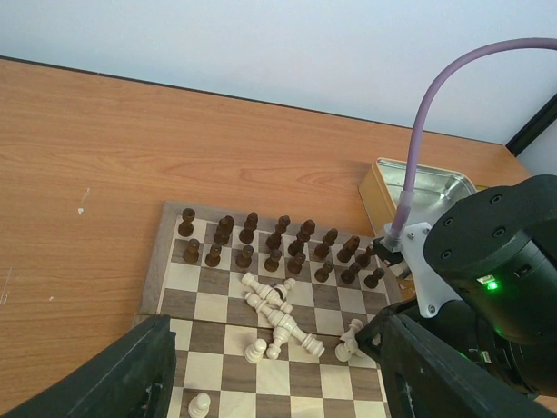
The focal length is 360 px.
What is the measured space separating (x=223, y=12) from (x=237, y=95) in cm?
15.5

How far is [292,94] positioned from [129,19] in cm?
30.9

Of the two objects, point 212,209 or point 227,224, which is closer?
point 227,224

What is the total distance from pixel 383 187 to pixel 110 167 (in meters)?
0.37

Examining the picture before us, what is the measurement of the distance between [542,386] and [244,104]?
57.0 cm

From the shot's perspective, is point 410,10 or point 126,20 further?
point 410,10

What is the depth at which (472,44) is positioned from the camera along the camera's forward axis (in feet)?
2.23

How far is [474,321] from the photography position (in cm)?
22.6

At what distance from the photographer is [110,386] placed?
0.07 metres

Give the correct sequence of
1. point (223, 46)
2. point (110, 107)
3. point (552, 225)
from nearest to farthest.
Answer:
point (552, 225), point (110, 107), point (223, 46)

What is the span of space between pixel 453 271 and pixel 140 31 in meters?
0.59

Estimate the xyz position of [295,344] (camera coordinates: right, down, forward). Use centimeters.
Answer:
(1.7, 13.0, 34.0)

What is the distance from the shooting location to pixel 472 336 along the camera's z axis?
0.22 meters

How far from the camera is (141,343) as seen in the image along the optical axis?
0.08 meters

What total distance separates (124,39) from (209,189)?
0.31 metres

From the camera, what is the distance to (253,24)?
583 millimetres

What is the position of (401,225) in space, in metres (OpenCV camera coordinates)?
(0.094, 0.013, 0.272)

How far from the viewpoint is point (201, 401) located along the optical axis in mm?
272

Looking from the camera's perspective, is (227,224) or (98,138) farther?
(98,138)

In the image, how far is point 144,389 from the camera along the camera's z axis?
82 millimetres

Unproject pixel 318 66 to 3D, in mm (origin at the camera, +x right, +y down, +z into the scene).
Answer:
(74, -265, 661)

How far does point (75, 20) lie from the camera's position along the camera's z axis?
53.2cm

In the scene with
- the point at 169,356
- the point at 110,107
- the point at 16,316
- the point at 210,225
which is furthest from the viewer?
the point at 110,107
